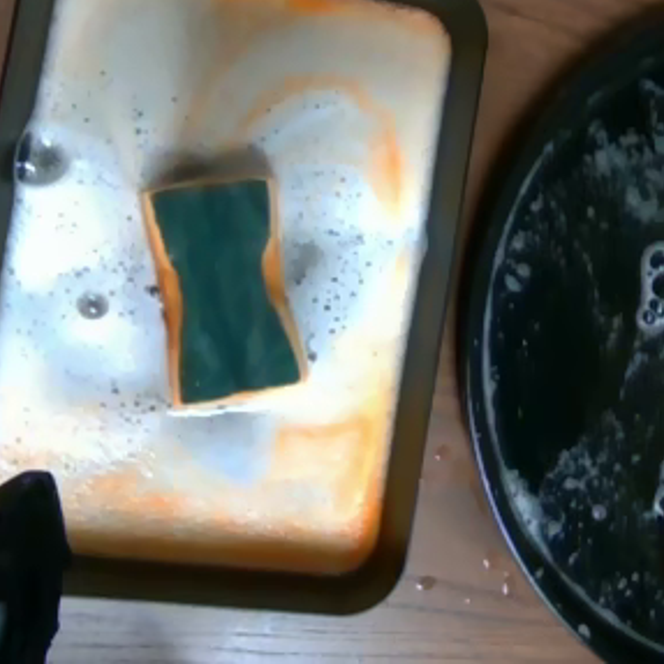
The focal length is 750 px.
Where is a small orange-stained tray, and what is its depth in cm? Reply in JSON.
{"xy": [10, 109], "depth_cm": 30.6}
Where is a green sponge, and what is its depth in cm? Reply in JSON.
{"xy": [225, 283], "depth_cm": 30.3}
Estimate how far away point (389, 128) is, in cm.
34.3
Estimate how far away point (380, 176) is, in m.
0.34
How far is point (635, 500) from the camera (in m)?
0.37
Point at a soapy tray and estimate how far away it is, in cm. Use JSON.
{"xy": [105, 387], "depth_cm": 31.3}
